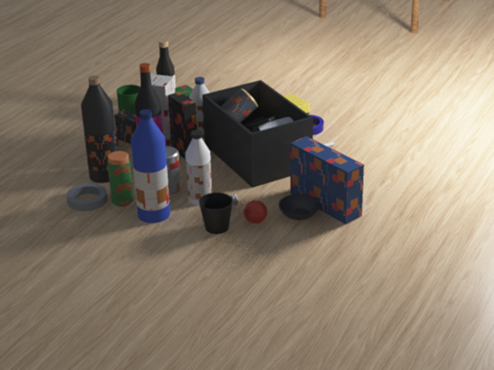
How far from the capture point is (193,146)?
2694 millimetres

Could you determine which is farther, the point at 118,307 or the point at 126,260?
the point at 126,260

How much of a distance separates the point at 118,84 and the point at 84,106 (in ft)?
2.299

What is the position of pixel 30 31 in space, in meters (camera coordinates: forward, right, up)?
(3.908, -0.842, 0.599)

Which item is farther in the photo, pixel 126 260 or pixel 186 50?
pixel 186 50

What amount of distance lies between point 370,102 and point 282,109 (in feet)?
1.467

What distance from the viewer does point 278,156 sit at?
283.7 centimetres

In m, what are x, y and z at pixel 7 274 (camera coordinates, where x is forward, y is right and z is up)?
(2.506, -0.598, -0.222)

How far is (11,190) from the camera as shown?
285.8 cm

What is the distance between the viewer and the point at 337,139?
10.112 feet

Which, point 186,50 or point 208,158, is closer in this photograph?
point 208,158

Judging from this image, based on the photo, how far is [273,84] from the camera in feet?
11.271

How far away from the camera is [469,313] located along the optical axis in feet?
7.639

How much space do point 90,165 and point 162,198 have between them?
1.026 ft

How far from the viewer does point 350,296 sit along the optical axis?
2395mm

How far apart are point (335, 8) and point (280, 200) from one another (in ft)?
5.100

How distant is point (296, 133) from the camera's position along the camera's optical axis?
2.832 metres
